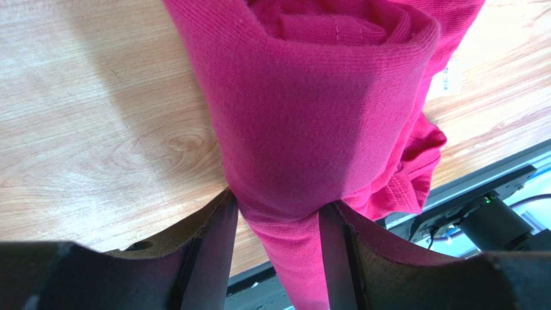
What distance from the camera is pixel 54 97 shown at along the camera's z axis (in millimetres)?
93

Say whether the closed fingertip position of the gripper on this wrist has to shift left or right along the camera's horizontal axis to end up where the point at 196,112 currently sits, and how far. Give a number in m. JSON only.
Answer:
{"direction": "left", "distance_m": 0.035}

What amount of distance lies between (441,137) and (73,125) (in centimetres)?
21.4

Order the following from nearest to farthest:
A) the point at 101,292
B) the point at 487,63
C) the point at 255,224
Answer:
1. the point at 101,292
2. the point at 255,224
3. the point at 487,63

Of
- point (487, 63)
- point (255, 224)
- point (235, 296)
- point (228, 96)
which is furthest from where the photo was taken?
point (235, 296)

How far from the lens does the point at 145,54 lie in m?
0.096

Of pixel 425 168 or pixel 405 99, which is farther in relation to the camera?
pixel 425 168

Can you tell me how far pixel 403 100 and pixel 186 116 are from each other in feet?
0.284

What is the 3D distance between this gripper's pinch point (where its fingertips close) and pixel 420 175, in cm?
12.2

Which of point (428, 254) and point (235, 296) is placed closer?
point (428, 254)

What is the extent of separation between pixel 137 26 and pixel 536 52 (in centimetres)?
25.0

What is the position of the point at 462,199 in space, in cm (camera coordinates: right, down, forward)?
(22.8, 5.2, 34.5)

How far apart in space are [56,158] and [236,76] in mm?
83

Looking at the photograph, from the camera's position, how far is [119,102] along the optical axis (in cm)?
10.3

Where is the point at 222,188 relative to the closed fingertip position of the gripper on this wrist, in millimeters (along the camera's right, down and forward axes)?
(-32, -1, 12)

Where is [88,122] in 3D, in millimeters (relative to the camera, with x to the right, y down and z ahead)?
(-71, -13, 104)

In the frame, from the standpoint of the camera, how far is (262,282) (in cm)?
28.6

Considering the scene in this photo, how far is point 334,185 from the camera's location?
0.379 feet

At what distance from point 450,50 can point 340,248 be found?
0.108 m

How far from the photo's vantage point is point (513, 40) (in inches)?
6.82

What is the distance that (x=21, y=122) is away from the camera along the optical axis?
0.095 m

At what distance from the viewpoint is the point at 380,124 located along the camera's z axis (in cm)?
10.2

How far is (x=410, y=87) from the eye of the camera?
0.321ft

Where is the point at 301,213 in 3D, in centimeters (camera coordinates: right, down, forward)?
(1.0, 2.5, 12.8)

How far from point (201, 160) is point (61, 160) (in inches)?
2.22

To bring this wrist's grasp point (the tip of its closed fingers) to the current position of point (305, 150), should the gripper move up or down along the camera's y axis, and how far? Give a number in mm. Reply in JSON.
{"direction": "up", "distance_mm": 22}

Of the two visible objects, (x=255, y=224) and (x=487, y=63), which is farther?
(x=487, y=63)
